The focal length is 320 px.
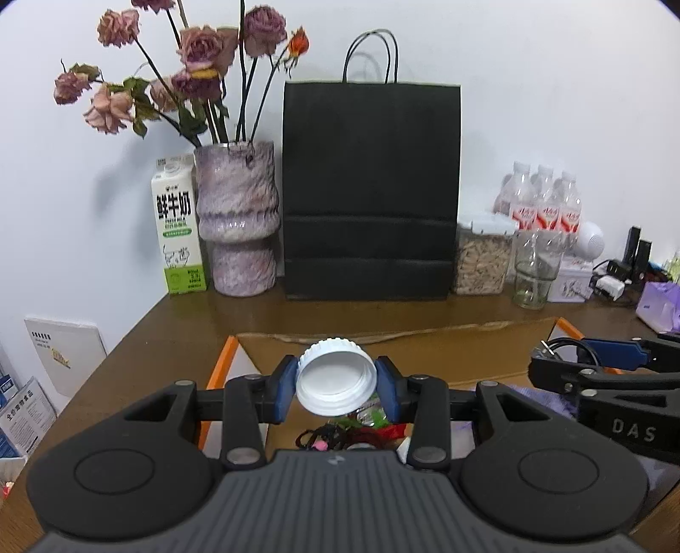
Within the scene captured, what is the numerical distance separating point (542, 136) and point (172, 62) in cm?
72.2

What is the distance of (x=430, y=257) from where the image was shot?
456 mm

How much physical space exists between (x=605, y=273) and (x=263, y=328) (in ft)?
2.420

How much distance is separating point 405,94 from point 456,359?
0.345 m

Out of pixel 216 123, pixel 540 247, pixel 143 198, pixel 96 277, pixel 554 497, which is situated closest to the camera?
pixel 554 497

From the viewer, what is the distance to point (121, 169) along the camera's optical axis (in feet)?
1.683

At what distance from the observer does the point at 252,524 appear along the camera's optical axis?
0.129ft

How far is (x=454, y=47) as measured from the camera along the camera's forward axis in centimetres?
41.6

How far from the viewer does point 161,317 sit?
1.409 ft

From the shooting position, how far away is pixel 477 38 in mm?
404

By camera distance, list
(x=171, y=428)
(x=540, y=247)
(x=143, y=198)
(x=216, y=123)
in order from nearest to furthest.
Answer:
(x=171, y=428) < (x=216, y=123) < (x=540, y=247) < (x=143, y=198)

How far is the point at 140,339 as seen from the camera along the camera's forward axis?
0.373 metres

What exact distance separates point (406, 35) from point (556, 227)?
445mm

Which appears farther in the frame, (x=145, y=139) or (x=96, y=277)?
(x=96, y=277)

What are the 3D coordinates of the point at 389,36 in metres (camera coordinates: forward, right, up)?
(0.418, 0.089, 0.426)

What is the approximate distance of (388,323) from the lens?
42.5 cm

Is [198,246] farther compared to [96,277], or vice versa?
[96,277]

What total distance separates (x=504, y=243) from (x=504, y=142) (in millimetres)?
204

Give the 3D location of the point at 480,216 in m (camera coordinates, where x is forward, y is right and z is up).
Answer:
(0.482, 0.238, 0.113)

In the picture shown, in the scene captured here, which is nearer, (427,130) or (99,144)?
(427,130)

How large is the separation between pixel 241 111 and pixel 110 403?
393mm

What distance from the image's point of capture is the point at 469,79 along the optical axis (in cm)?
44.1

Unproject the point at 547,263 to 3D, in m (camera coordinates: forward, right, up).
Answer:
(0.452, 0.355, 0.035)
